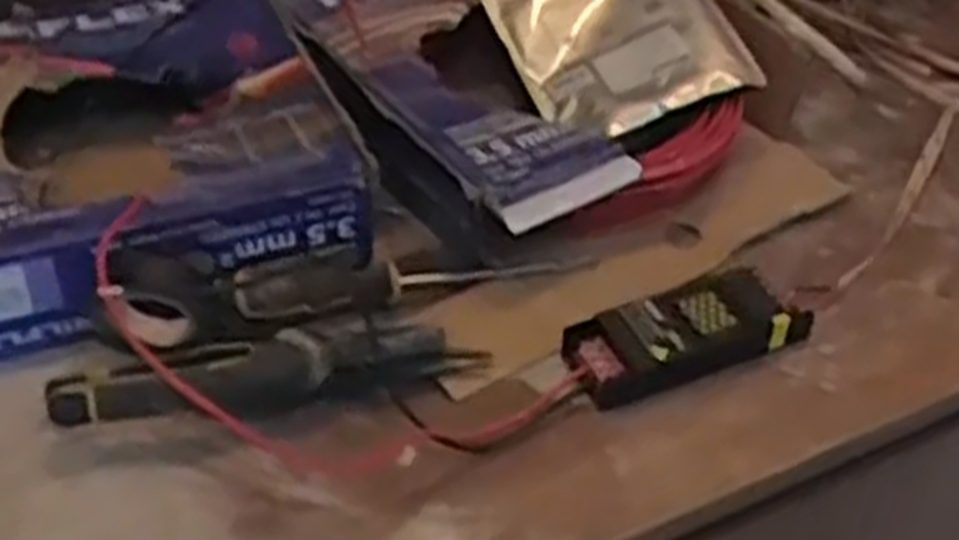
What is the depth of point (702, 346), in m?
0.730
